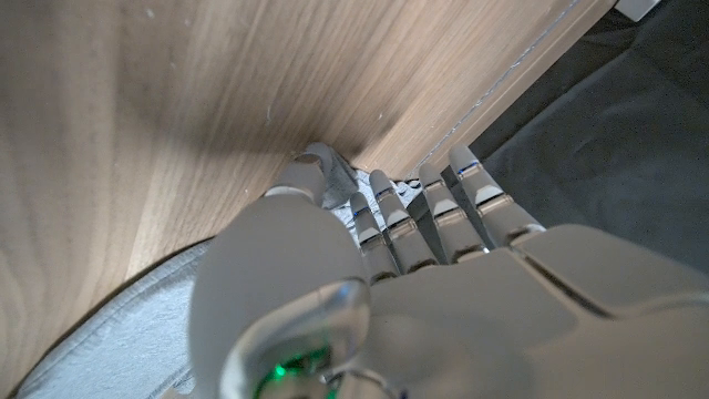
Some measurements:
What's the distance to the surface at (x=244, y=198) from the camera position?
Around 14.6 centimeters.
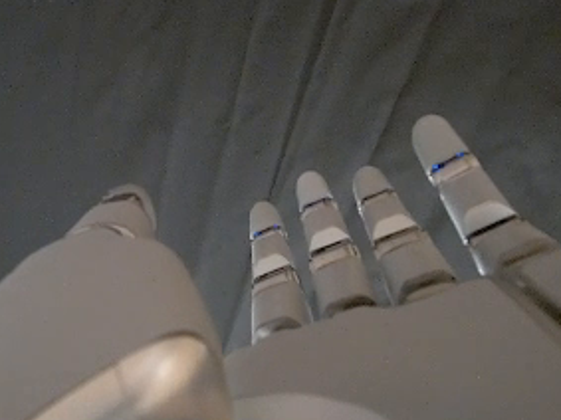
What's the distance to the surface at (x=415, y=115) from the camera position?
Around 52.4 centimeters.
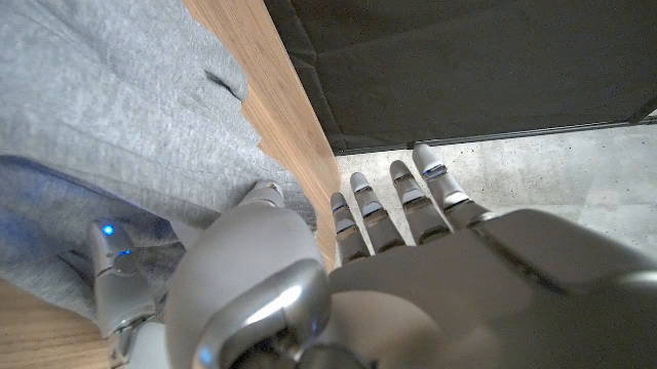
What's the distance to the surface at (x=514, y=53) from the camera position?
Around 45.3 centimeters.
